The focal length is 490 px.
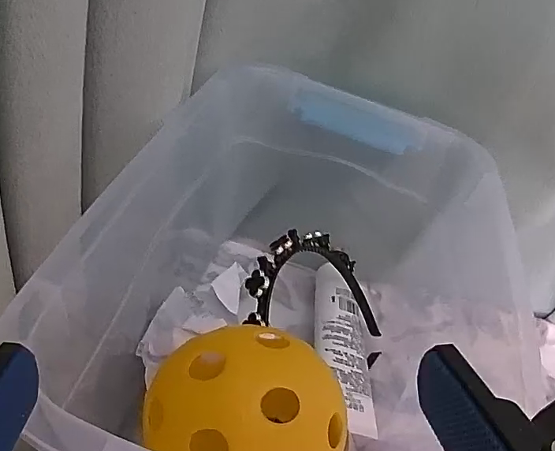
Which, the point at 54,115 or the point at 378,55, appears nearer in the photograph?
the point at 54,115

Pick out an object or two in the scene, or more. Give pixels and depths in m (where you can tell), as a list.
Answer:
- black studded headband (310, 243)
- clear plastic bin (504, 223)
- yellow holed ball (243, 416)
- white tube (342, 349): 0.372 m

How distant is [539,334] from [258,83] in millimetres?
386

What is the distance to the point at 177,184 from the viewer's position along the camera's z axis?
0.299 m

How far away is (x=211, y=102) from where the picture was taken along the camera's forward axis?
0.317 m

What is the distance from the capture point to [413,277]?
1.391ft

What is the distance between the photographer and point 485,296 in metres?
0.282

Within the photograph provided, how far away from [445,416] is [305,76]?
30.1 centimetres

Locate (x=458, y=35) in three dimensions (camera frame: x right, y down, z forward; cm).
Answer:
(13.3, -13.4, 31.4)

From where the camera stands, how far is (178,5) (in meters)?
0.251

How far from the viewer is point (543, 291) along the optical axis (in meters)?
0.438

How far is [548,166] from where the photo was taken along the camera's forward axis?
0.348 meters

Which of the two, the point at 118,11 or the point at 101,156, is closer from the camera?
the point at 118,11

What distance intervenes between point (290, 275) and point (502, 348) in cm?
25.4

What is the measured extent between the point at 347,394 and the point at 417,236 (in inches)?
6.03

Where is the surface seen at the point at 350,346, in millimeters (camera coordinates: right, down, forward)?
(59, 96, 378)

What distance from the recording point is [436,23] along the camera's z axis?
1.029 feet

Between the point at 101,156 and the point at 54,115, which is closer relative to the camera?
the point at 54,115
